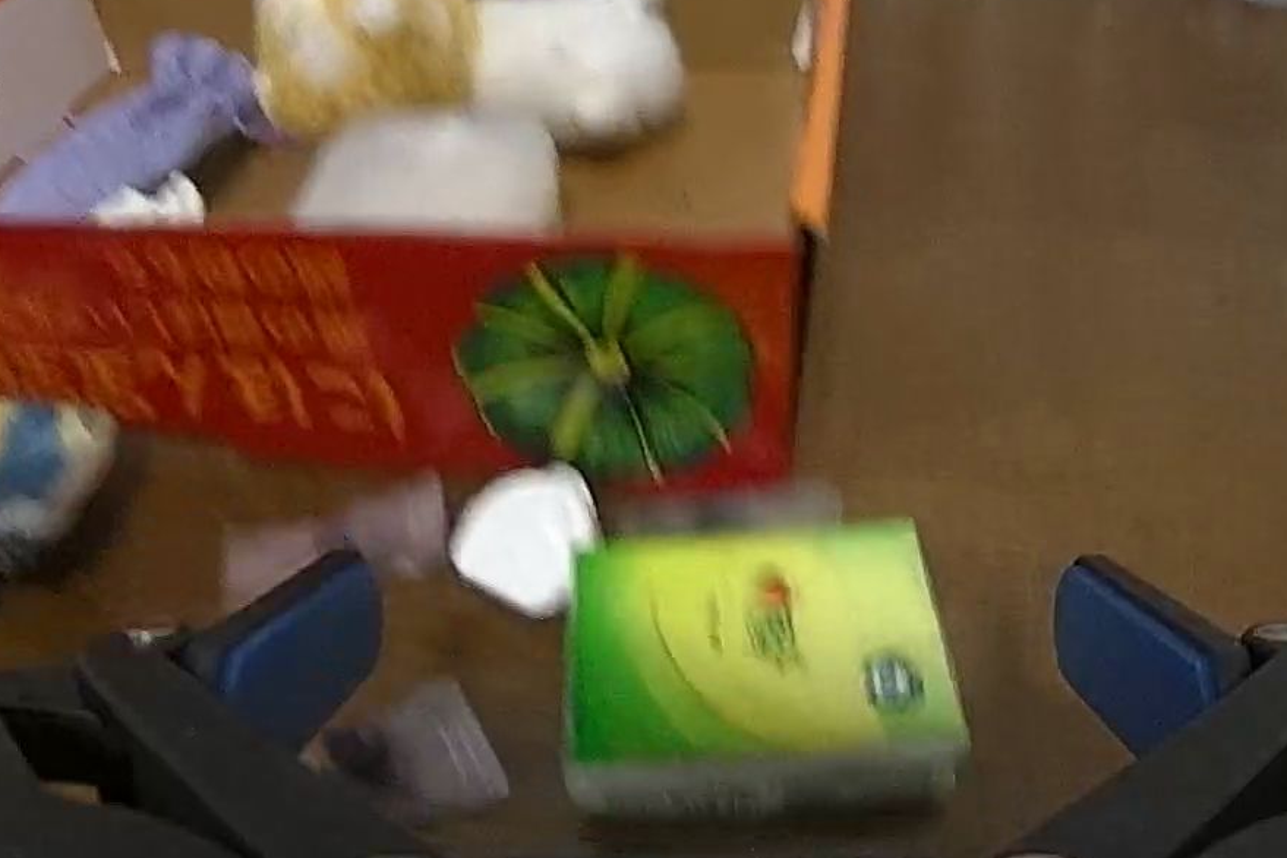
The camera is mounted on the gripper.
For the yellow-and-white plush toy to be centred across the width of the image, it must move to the right.
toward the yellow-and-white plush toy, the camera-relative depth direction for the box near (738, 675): farther
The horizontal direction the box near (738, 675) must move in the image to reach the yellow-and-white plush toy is left.
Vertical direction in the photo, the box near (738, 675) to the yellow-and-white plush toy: up.
